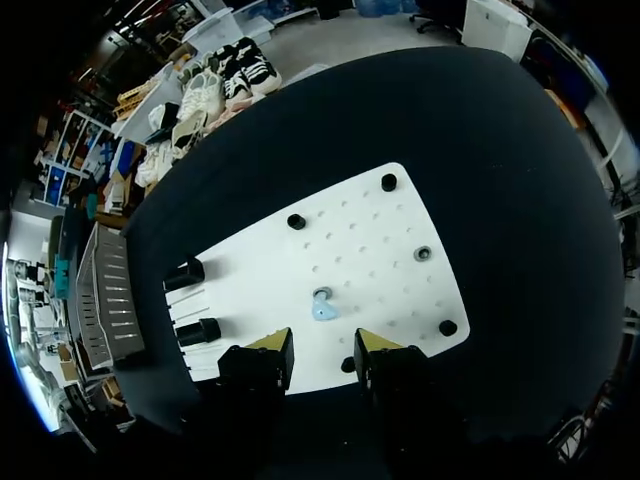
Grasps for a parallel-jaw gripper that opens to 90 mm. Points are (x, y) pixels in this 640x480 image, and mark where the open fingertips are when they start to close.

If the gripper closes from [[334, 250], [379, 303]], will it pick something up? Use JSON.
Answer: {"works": false, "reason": "misses"}

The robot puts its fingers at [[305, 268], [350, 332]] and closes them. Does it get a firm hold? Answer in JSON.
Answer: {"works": true}

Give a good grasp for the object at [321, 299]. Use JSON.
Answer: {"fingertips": [[308, 315], [345, 287]]}

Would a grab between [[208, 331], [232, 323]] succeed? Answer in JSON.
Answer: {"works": true}

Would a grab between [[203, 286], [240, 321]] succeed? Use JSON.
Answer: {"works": false, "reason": "slips"}

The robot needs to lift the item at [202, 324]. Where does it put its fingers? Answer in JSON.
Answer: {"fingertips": [[214, 345], [224, 308]]}

